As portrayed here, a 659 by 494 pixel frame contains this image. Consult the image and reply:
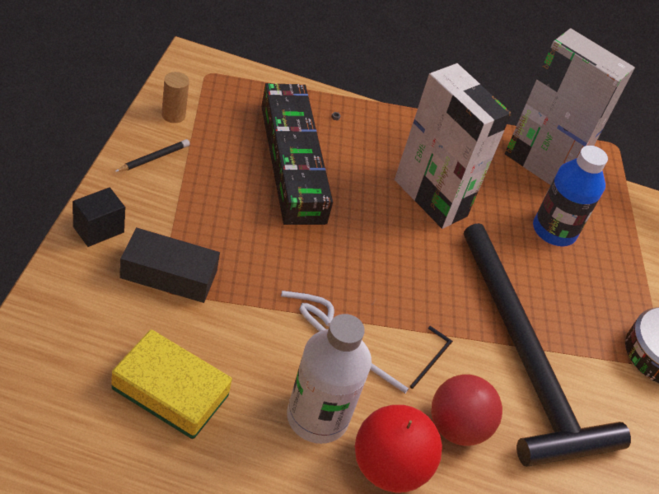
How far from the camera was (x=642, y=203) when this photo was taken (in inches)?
48.43

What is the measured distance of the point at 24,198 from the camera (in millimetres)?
1955

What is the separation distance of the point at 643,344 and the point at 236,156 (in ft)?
1.62

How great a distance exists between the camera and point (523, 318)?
1038mm

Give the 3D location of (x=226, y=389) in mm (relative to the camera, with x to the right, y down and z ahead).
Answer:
(-95, 131, 922)

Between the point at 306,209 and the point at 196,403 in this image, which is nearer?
the point at 196,403

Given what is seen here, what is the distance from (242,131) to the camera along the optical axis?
118.2cm

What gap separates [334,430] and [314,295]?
168 millimetres

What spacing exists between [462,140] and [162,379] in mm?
401

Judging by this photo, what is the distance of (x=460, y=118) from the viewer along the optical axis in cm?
104.2

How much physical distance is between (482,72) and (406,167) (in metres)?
1.42

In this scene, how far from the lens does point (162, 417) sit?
909 millimetres

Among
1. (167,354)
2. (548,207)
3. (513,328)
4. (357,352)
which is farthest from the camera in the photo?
(548,207)

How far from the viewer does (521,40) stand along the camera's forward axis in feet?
8.58

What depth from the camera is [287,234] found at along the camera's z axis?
108.9 centimetres

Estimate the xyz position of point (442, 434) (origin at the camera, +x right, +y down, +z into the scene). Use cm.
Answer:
(10.6, 17.5, 93.2)
